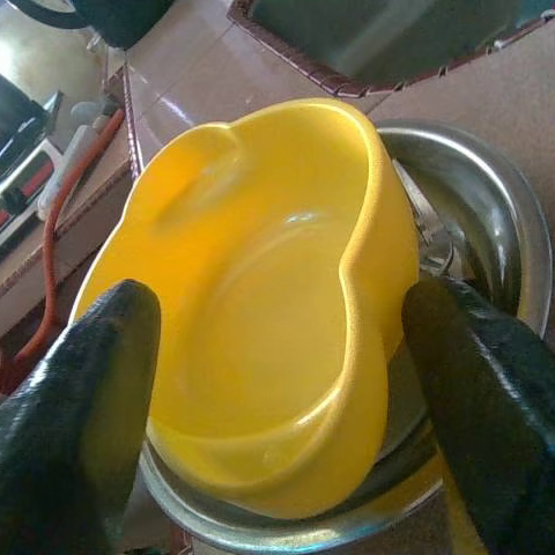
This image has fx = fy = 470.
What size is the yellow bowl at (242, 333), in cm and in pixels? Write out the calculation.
True size ≈ 10.6 cm
Endpoints: (188, 483), (329, 99)
Size in pixels = √((329 - 188)² + (483 - 99)²) = 409 px
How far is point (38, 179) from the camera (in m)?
0.89
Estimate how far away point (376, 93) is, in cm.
22.8
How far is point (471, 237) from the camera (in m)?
0.14
